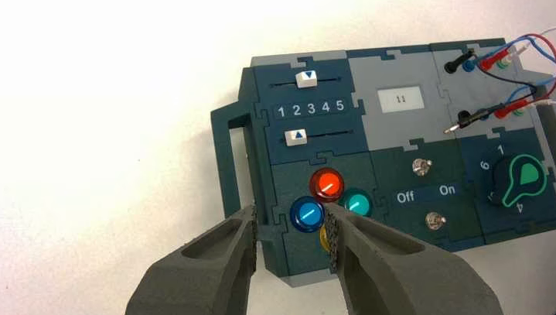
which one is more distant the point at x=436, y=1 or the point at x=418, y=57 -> point at x=436, y=1
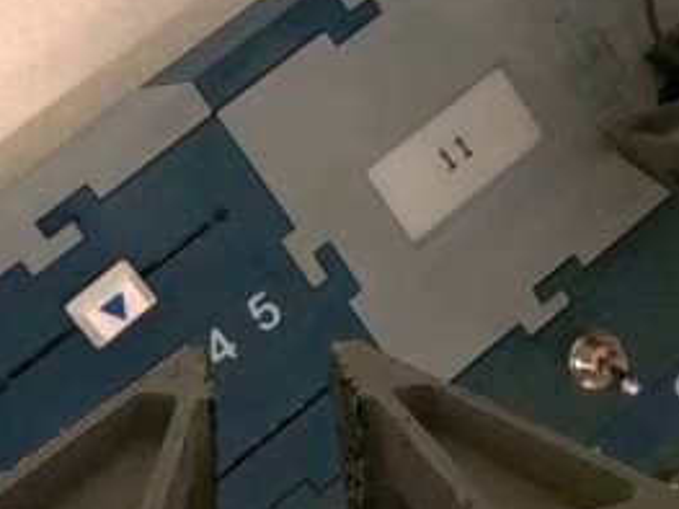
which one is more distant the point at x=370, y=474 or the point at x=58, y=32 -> point at x=58, y=32
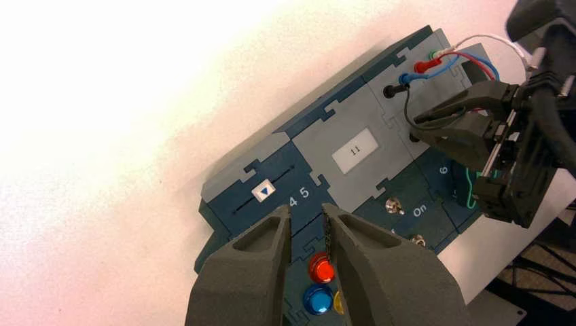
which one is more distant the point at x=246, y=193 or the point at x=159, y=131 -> point at x=159, y=131
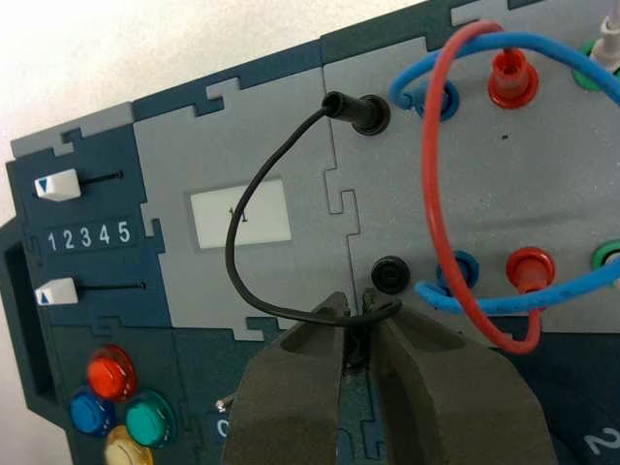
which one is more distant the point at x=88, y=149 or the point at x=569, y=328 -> point at x=88, y=149
